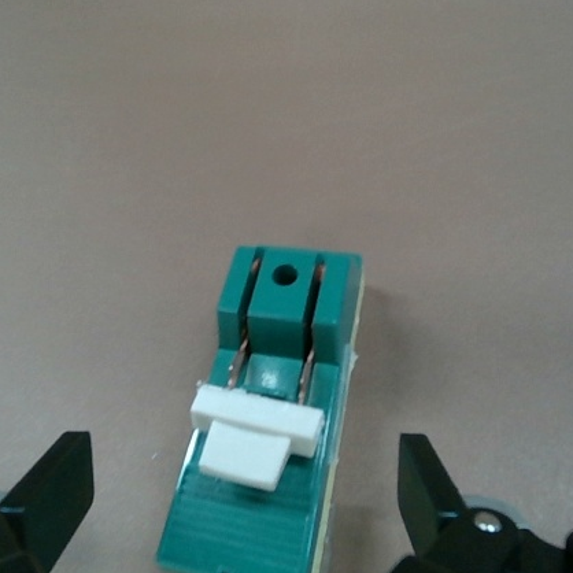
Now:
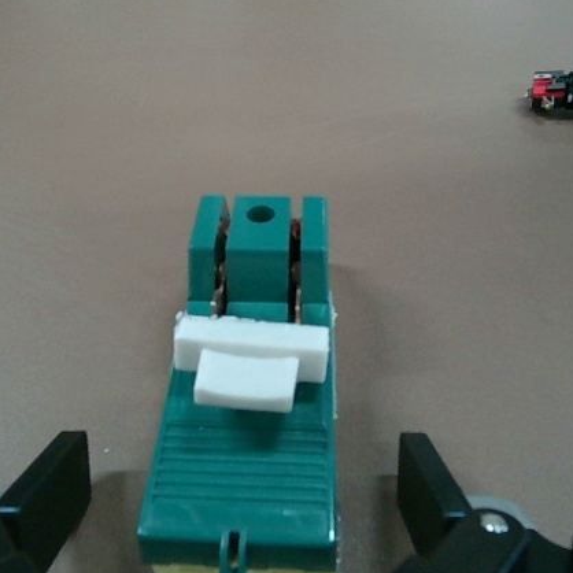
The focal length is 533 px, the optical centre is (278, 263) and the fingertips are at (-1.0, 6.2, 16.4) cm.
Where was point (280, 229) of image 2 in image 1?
[299, 296]
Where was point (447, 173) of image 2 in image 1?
[516, 178]
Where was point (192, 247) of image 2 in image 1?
[219, 307]
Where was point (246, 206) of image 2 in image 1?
[273, 263]
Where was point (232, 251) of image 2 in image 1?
[252, 317]
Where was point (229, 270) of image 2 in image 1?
[251, 330]
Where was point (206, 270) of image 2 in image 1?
[232, 326]
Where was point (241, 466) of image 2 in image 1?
[238, 517]
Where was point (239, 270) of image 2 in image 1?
[261, 329]
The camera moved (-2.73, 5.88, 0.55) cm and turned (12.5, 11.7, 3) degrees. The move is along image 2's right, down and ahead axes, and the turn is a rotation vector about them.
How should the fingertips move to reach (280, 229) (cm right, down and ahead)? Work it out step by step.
Same point in image 1: (299, 296)
Lens distortion: small
Corrected for the turn = (299, 296) rotated by (-12.5, -11.7, -3) degrees = (193, 420)
Parallax in y = 420 − 229 = 191 px
Pixels from centre = 420 − 263 = 157 px
Depth = (focal length × move down − pixels from centre × move ahead) / parallax = (533 × 5.88 − 157 × 0.55) / 191 = (3134.04 − 86.35) / 191 = 3047.69 / 191 = 16.0 cm
Right of the camera = (x − centre x) × depth / focal length = (280 − 278) × 16.0 / 533 = 0.1 cm
Down from the camera = (y − centre y) × depth / focal length = (229 − 263) × 16.0 / 533 = -1.0 cm
Offset = (right, down, depth) − fingertips = (0.1, -1.0, 16.0) − (-1.0, 6.2, 16.4) = (1.1, -7.2, -0.4) cm
Between the fingers? no
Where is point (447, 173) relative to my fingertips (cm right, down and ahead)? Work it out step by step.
Same point in image 1: (516, 178)
Lens distortion: small
Corrected for the turn = (516, 178) rotated by (-12.5, -11.7, -3) degrees = (391, 288)
Parallax in y = 288 − 173 = 115 px
Pixels from centre = 288 − 263 = 25 px
Depth = (focal length × move down − pixels from centre × move ahead) / parallax = (533 × 5.88 − 25 × 0.55) / 115 = (3134.04 − 13.75) / 115 = 3120.29 / 115 = 27.1 cm
Right of the camera = (x − centre x) × depth / focal length = (447 − 278) × 27.1 / 533 = 8.6 cm
Down from the camera = (y − centre y) × depth / focal length = (173 − 263) × 27.1 / 533 = -4.6 cm
Offset = (right, down, depth) − fingertips = (8.6, -4.6, 27.1) − (-1.0, 6.2, 16.4) = (9.6, -10.8, 10.7) cm
Between the fingers? no
